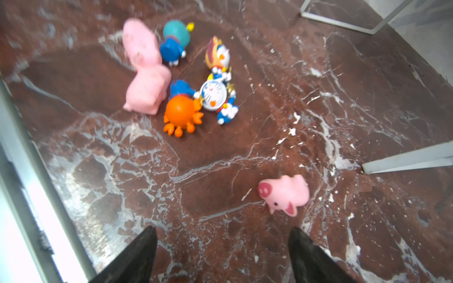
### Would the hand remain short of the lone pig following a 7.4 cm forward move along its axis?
no

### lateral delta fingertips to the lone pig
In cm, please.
5.6 right

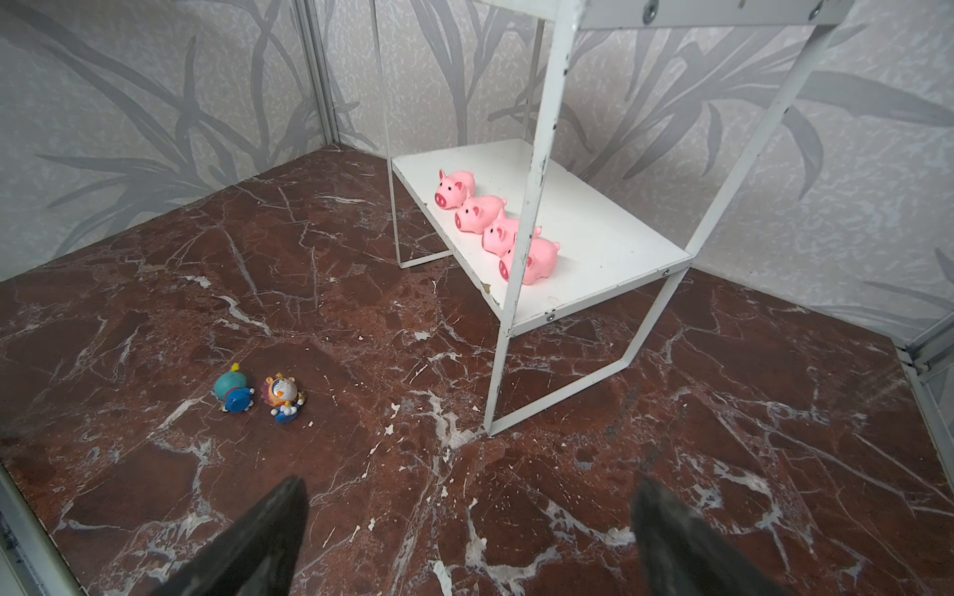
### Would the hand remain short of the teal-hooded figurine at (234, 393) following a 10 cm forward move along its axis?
yes

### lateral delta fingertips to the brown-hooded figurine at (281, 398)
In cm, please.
18.7 left

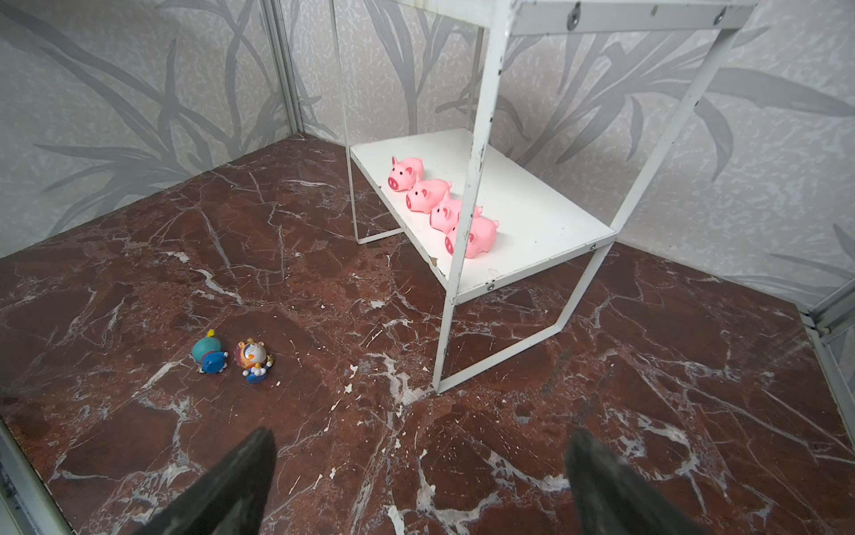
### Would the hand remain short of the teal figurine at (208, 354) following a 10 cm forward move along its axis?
yes

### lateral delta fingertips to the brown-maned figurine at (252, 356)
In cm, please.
18.9 left

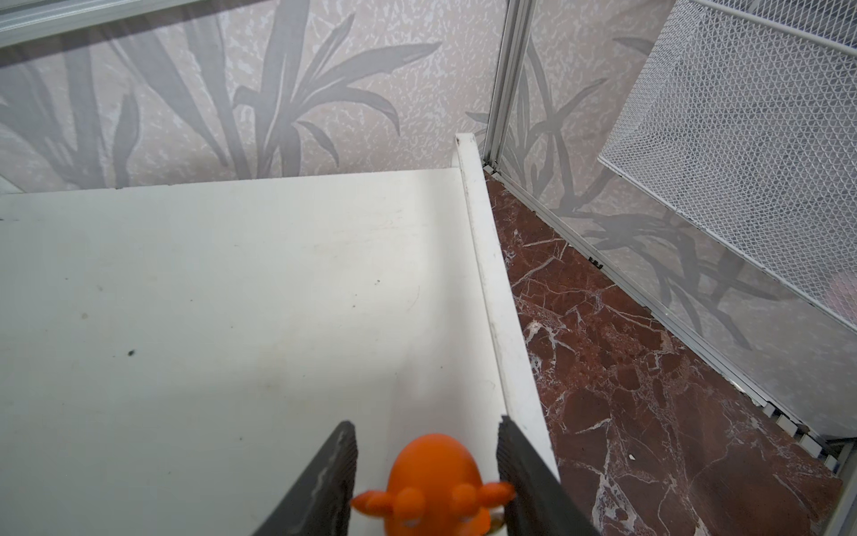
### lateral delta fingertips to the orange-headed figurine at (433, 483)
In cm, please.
0.2 right

